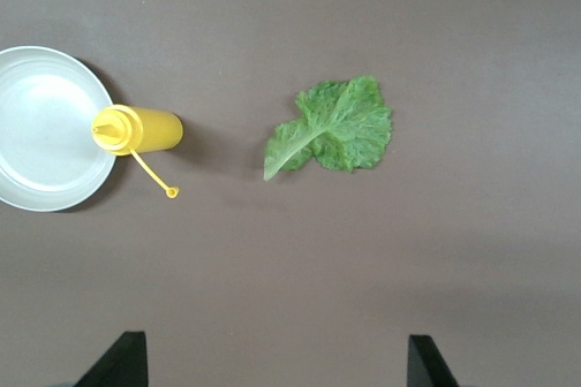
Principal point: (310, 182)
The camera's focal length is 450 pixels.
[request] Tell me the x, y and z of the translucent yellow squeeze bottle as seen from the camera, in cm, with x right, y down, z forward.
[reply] (-16.8, -4.8, 40.3)
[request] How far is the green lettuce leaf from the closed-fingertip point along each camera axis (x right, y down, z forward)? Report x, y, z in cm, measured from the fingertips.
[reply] (5.2, -12.8, 37.0)
